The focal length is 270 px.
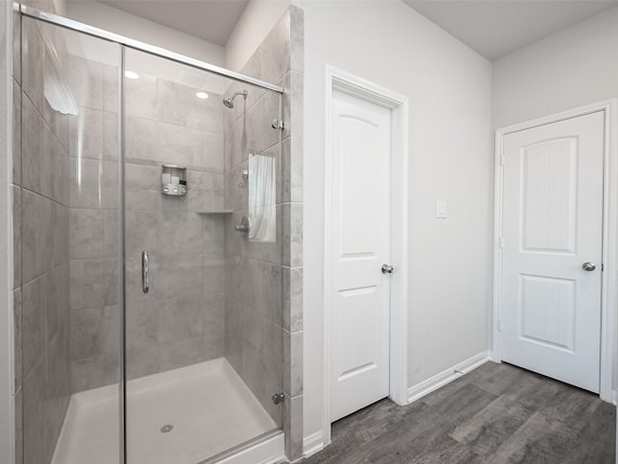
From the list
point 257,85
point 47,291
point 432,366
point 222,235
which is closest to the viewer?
point 47,291

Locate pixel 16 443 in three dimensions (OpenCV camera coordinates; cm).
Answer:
(-100, 72, 85)

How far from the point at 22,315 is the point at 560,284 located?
3315 millimetres

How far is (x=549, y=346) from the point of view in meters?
2.31

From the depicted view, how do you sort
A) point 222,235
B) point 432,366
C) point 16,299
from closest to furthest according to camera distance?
point 16,299
point 222,235
point 432,366

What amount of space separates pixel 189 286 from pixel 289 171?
0.97m

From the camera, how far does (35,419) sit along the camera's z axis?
1.00 meters

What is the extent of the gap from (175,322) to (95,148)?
1.09m

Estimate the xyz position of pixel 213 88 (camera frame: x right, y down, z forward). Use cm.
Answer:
(-55, -81, 148)

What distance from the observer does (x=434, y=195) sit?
2.11 meters

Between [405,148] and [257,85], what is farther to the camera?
[405,148]

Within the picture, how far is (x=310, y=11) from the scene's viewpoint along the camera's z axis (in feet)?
4.69

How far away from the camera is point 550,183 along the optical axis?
230cm

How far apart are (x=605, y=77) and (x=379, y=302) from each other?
2312 mm

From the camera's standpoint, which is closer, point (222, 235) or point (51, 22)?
point (51, 22)

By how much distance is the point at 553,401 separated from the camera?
198 centimetres

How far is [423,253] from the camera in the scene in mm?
2035

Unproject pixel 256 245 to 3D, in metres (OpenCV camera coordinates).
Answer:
(-0.32, 0.08, 1.62)

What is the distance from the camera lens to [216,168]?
1599 millimetres

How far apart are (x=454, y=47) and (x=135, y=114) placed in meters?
2.45

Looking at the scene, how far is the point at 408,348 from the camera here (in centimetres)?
193

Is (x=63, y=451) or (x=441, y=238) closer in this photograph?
(x=63, y=451)

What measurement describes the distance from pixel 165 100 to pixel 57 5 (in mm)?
842
